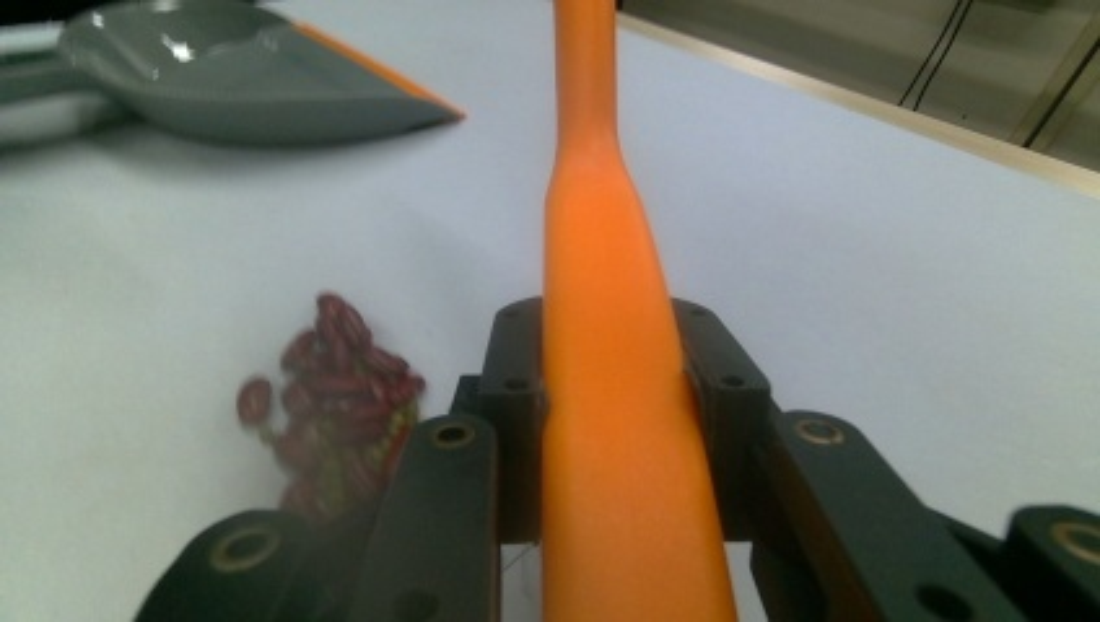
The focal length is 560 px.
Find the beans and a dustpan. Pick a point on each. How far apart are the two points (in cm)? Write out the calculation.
Beans: pixel (330, 390), depth ~ 16.1 cm
Dustpan: pixel (234, 79), depth ~ 31.2 cm
Gap in the image plane ~ 19.0 cm
Depth gap = 31.2 - 16.1 = 15.1 cm
Distance = sqrt(gap in the image plane**2 + depth gap**2) = sqrt(19.0**2 + 15.1**2) = 24.3 cm
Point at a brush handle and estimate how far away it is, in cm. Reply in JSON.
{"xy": [610, 390], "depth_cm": 8.2}
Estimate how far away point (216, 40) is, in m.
0.341
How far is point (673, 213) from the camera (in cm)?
24.6
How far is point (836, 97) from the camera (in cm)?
41.7
